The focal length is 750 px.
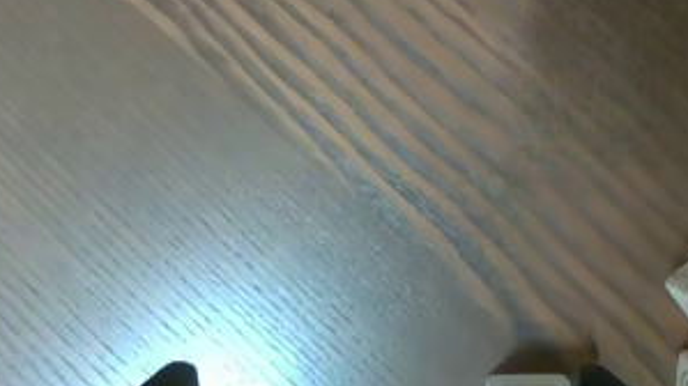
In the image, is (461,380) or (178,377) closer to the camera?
(178,377)

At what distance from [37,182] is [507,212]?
180 mm

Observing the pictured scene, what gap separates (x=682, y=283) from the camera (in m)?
0.260

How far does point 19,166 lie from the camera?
0.294m

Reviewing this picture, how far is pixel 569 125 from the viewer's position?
0.273 m

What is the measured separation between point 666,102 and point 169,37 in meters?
0.188

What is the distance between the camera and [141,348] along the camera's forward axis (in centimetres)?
29.4

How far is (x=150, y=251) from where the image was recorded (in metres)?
0.291

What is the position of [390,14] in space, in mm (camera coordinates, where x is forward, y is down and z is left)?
(277, -67, -17)

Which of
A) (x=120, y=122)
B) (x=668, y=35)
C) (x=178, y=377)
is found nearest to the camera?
(x=178, y=377)

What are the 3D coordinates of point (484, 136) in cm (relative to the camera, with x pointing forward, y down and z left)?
(27.6, -2.1, -5.2)

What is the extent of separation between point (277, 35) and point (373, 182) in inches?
2.62

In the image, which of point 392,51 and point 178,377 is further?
point 392,51

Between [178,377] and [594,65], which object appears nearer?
[178,377]

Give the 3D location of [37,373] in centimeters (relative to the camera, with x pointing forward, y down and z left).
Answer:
(29.9, 6.9, 11.8)

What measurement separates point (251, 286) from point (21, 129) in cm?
10.8

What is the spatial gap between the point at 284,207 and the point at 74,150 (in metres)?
0.084

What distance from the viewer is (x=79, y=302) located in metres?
0.295

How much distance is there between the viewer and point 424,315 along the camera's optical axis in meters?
0.283

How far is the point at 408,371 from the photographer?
28.5 cm

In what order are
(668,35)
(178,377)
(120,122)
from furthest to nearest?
(120,122) > (668,35) > (178,377)

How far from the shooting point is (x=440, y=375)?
28.4 centimetres

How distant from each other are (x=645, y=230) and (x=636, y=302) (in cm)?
2.7
